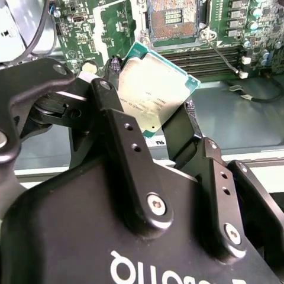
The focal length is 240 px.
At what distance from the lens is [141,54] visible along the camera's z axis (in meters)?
0.136

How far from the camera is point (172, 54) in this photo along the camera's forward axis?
0.301 m

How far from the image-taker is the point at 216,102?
304 millimetres

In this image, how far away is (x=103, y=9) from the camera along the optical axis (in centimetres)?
26.6

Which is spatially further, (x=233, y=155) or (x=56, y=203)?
(x=233, y=155)

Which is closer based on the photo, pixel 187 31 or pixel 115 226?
pixel 115 226

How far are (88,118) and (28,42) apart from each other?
17.5 cm

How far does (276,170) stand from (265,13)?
0.178 metres

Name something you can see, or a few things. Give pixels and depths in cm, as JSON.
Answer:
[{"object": "socket", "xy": [174, 18], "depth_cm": 26.7}, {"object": "cpu", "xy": [154, 94], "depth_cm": 14.7}]

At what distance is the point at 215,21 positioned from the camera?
0.276 m

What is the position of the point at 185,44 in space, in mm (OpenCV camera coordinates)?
(53, -122, 293)

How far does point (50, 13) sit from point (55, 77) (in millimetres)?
223

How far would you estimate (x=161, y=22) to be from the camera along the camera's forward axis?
0.272m

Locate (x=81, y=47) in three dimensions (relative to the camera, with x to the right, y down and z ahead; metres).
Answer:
(-0.078, -0.121, 0.296)

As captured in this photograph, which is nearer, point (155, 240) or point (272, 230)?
point (155, 240)

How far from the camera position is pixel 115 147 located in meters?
0.081

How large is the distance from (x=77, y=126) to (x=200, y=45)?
0.784 feet

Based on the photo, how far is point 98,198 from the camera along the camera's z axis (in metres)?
0.067
